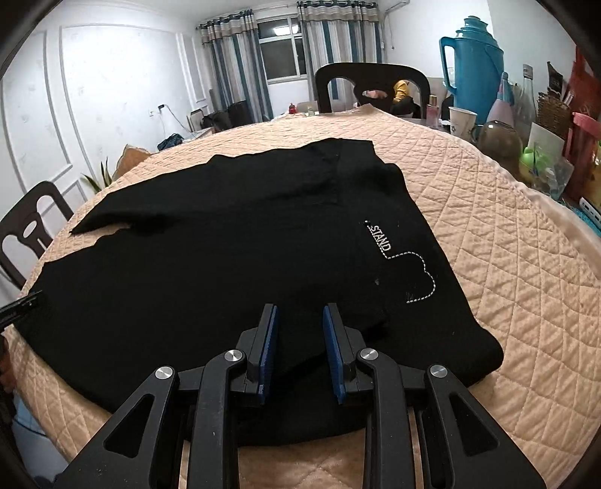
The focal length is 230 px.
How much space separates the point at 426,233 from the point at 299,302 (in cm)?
11.1

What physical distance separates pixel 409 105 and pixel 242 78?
306.6 centimetres

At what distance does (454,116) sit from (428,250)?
17.70 inches

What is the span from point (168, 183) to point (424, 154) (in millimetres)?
420

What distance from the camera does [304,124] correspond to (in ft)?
1.718

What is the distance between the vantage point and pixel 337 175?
24.8 cm

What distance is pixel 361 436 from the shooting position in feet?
0.264

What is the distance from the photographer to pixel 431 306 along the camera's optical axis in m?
0.122

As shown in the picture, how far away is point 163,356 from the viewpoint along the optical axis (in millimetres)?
120

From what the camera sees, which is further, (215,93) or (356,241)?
(215,93)

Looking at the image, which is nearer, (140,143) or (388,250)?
(388,250)

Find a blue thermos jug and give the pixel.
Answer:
(473, 71)

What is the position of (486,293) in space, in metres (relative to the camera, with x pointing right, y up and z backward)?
(0.134, -0.030, -0.123)

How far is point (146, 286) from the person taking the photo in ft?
0.553

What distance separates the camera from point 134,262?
198mm

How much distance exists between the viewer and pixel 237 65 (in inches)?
120.61

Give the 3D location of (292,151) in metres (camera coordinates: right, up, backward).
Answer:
(-0.011, 0.158, -0.340)

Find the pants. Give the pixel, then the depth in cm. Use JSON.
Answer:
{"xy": [225, 263], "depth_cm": 17.3}

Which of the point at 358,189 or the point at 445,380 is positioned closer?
the point at 445,380
